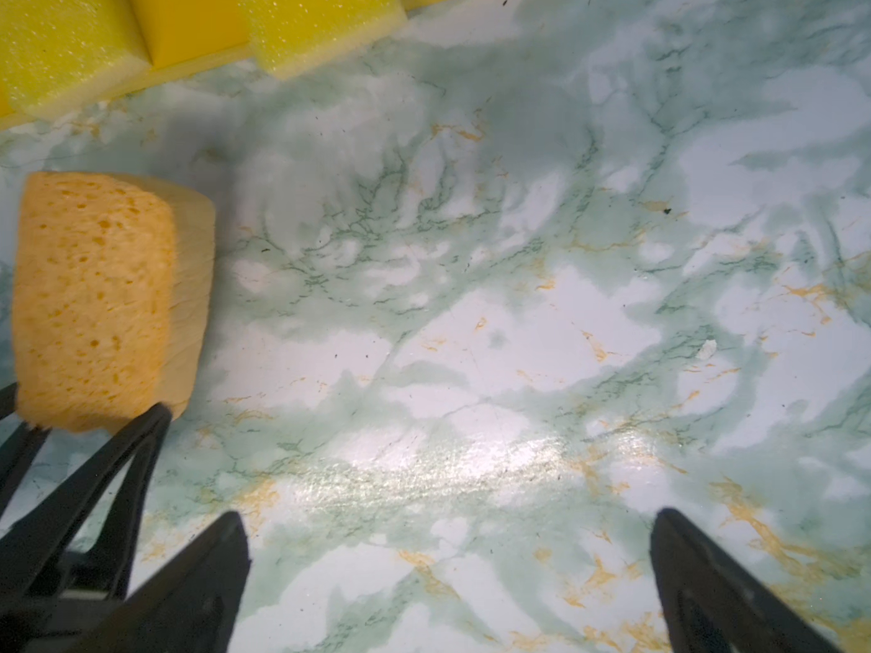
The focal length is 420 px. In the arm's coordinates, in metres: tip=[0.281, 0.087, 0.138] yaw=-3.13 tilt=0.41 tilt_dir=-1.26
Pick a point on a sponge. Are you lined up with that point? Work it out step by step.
Sponge: pixel (114, 234)
Spot straight below the gripper: (467, 380)
Offset right in the image ≈ -0.153 m
Offset up in the image ≈ 0.068 m
Image right, in the arm's axes = (cos(yaw), sin(yaw)) = (cos(-3.13), sin(-3.13)) = (-1.000, -0.012)
Image up, in the arm's axes = (-sin(yaw), cos(yaw)) = (0.012, -1.000)
Move = offset right × image right + offset up × image up = -0.153 × (-1.000, -0.012) + 0.068 × (0.012, -1.000) = (0.154, -0.066) m
Target = tip + move = (0.281, 0.087) + (0.154, -0.066) = (0.435, 0.021) m
Distance to move = √(0.154² + (-0.066)²) = 0.168 m
Lined up (within 0.02 m)? 0.168 ≥ 0.02, so no
